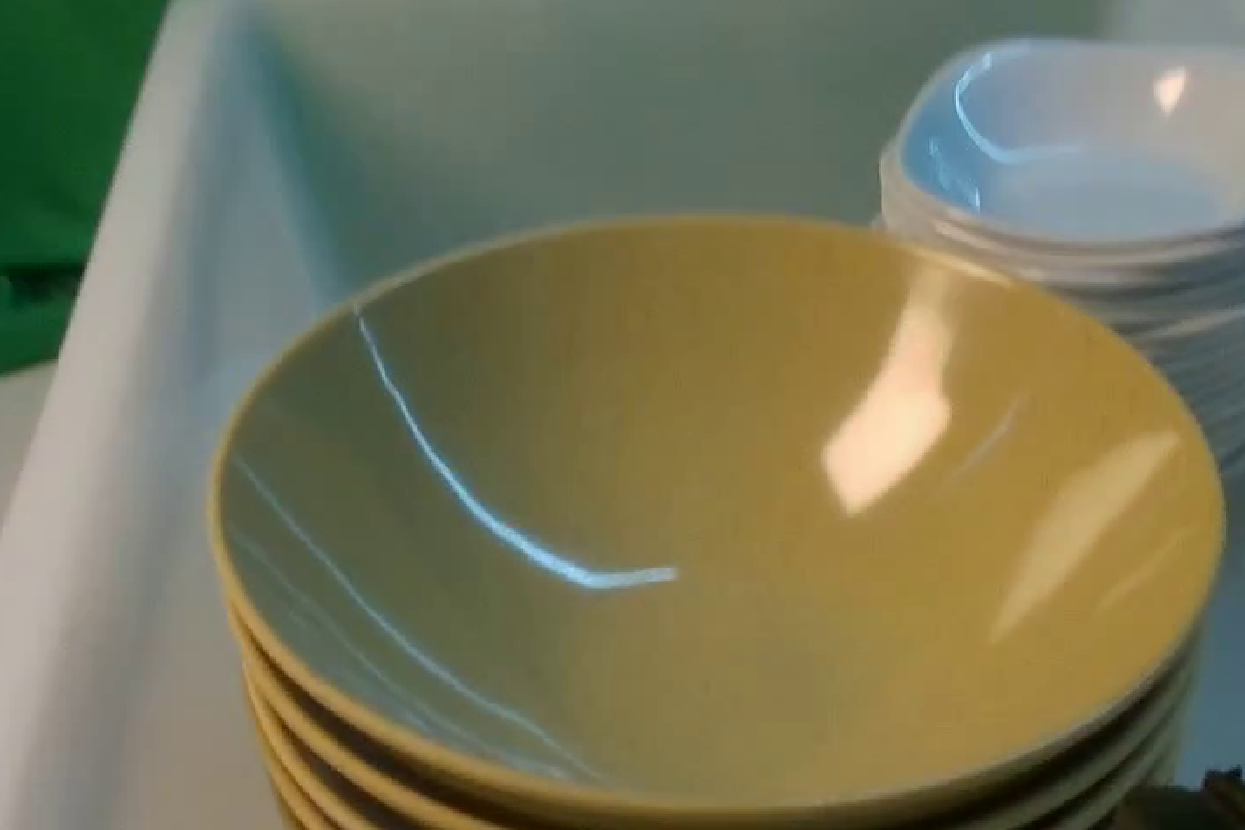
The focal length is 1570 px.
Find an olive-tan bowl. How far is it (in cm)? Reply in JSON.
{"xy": [714, 520], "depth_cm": 44.5}
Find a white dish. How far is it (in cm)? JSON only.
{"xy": [1109, 147], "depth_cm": 52.3}
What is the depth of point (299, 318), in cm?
61.9
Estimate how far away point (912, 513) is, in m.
0.421
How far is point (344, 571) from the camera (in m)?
0.379
